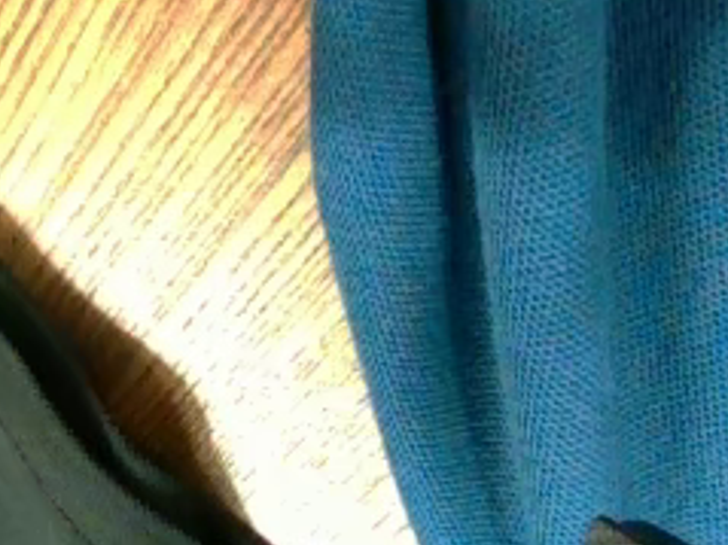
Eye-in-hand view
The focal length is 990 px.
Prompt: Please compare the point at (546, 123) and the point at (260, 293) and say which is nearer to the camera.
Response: point at (546, 123)

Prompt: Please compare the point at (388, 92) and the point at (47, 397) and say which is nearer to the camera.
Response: point at (388, 92)

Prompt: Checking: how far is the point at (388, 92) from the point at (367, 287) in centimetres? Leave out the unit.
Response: 2.7

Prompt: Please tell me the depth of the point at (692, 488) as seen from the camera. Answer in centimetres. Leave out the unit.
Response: 14.8

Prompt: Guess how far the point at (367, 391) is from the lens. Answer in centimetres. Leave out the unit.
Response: 14.5

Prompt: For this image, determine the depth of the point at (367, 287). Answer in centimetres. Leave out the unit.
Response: 13.5

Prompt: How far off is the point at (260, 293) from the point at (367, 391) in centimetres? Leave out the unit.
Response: 2.5

